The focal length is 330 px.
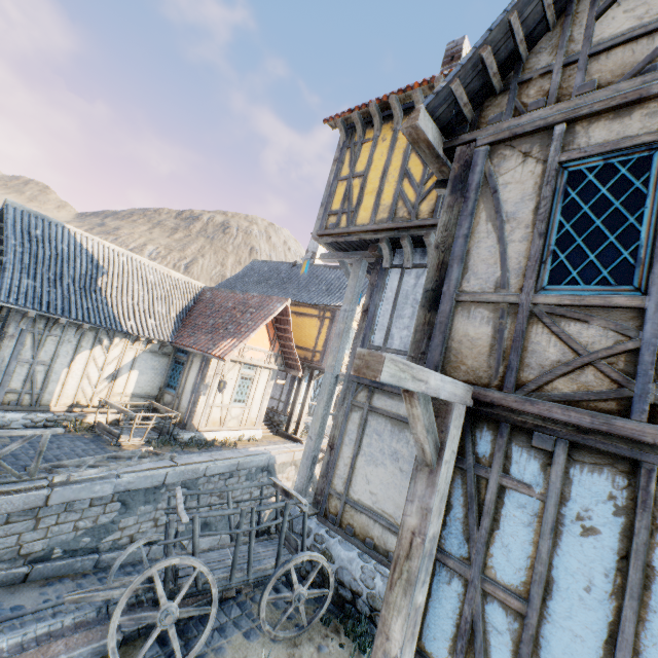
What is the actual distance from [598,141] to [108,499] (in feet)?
36.5

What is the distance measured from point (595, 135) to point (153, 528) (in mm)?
12276

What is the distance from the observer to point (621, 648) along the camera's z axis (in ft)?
7.34

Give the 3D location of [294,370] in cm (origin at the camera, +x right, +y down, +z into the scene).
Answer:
(-165, 199, 1573)

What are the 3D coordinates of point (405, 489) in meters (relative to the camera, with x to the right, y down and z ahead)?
(1.33, 2.79, 5.71)

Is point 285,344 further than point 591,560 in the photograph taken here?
Yes

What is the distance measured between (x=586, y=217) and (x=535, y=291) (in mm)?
761

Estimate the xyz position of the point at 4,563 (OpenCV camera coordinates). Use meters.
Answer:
(-6.47, 4.69, 6.56)

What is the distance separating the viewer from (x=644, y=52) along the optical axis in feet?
9.84

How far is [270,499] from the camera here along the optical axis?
1391 centimetres

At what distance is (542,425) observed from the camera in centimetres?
277

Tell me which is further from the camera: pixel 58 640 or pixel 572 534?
pixel 58 640

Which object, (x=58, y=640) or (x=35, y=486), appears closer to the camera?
(x=58, y=640)

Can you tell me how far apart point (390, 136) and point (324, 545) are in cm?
855

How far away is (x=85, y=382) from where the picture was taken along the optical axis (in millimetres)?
11156

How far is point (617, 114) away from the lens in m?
2.99

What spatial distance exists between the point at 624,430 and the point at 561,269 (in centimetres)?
139

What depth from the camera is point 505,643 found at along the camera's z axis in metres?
2.68

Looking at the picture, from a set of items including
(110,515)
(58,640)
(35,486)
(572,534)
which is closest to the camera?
(572,534)

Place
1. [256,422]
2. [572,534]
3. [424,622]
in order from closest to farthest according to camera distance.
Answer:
1. [572,534]
2. [424,622]
3. [256,422]

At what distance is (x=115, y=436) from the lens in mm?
10180

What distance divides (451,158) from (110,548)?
1134cm

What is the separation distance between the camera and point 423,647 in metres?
3.07
